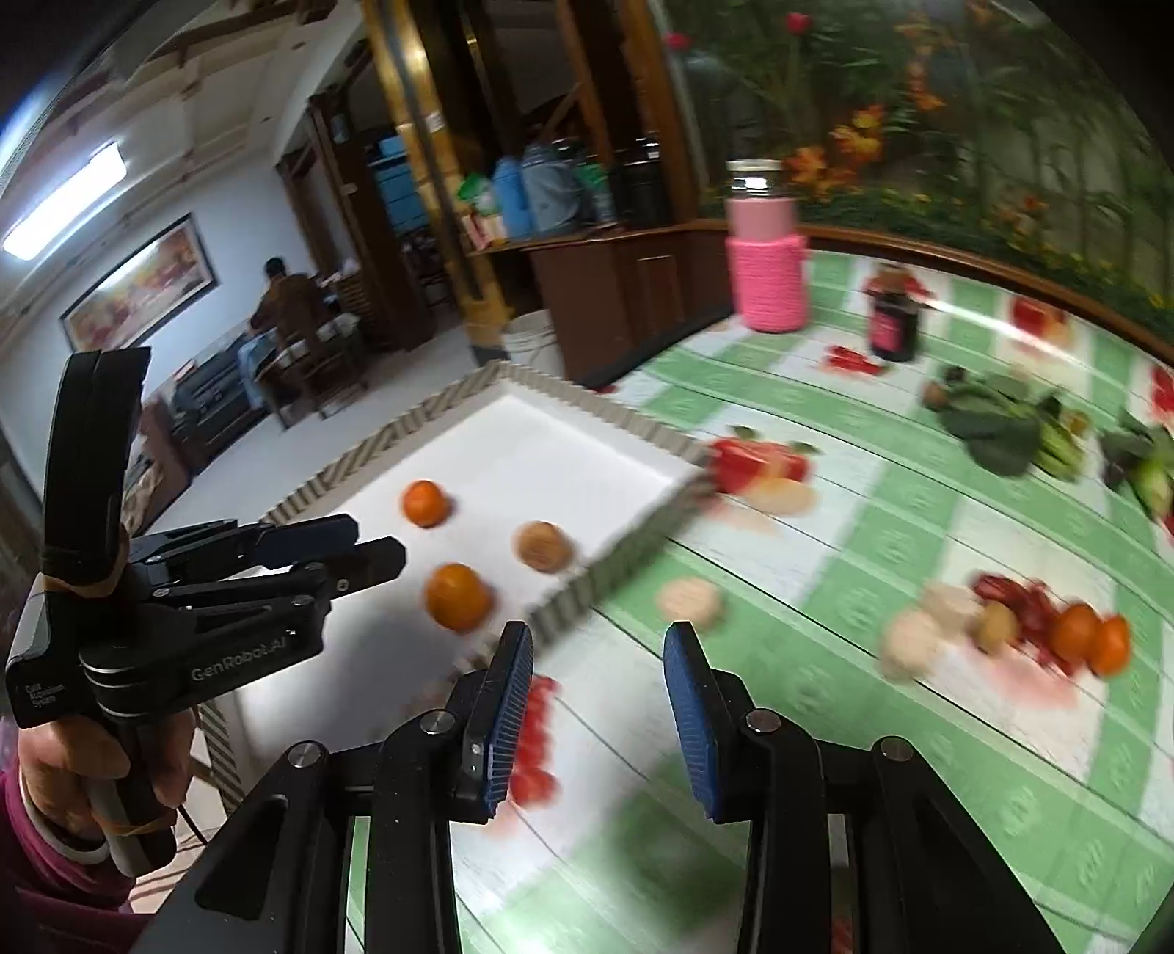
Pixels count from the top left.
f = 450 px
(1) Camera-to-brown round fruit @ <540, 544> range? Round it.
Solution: Close to 0.24 m.
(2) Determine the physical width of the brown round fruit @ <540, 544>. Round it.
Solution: Best guess: 0.03 m.
